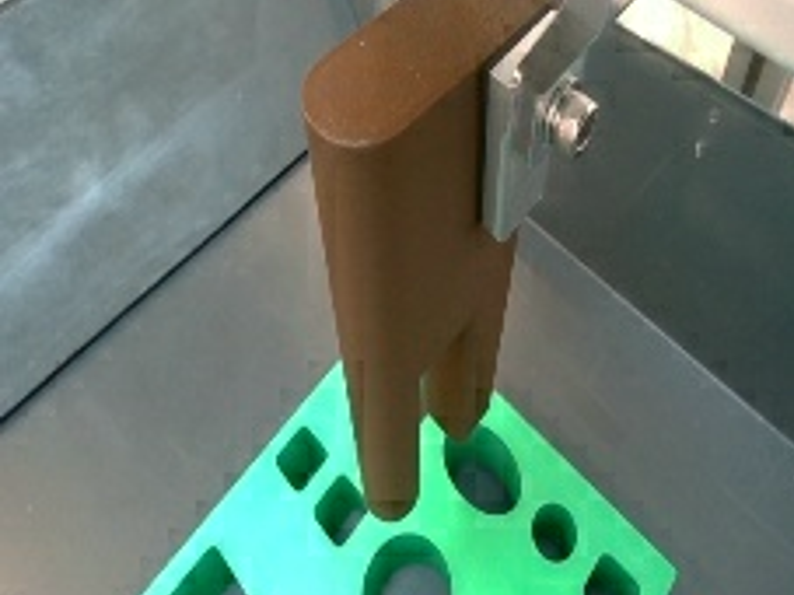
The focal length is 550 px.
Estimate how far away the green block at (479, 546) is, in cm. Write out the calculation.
Real size ≈ 28.2 cm
Edges: (187, 546), (648, 546)
Size in pixels = 648 - 187 = 461 px
Distance from the camera = focal length * real size / size in pixels = 550 * 28.2 / 461 = 33.6 cm
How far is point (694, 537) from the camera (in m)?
0.37
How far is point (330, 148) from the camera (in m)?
0.10
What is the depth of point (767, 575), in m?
0.36
